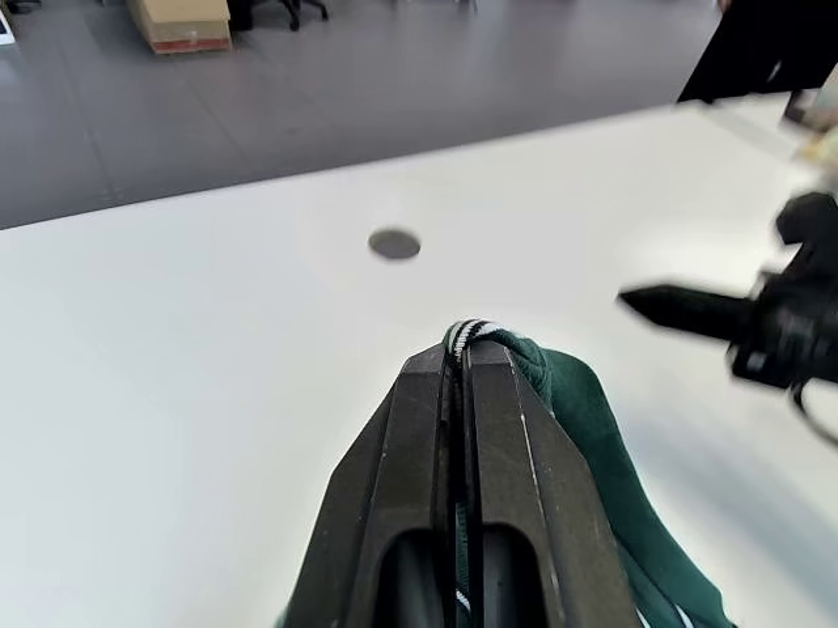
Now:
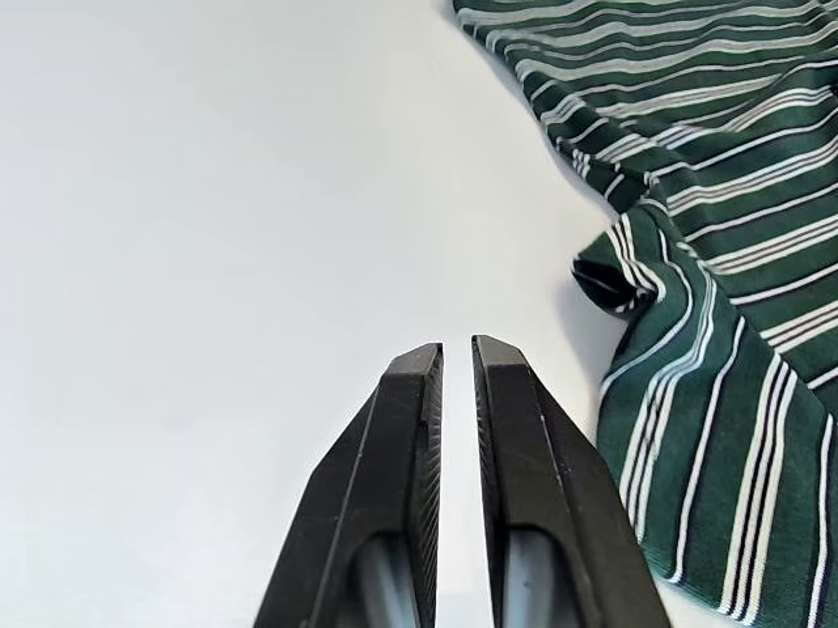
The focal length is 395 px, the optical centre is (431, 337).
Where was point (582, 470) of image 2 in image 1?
on the gripper
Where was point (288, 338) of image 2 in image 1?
out of view
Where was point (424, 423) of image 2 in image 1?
on the gripper
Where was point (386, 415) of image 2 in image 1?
on the gripper
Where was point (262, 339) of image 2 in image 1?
out of view
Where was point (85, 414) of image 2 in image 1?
out of view
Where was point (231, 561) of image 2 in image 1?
out of view
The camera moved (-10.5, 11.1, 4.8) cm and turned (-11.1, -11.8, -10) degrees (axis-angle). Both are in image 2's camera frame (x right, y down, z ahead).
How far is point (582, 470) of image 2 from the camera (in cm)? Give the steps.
In image 1: it moves with the camera, so can't triangulate
Depth by eye ~ 6.0 cm
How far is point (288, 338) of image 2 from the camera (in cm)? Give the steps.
In image 1: out of view, so can't triangulate
Depth by eye ~ 18.5 cm
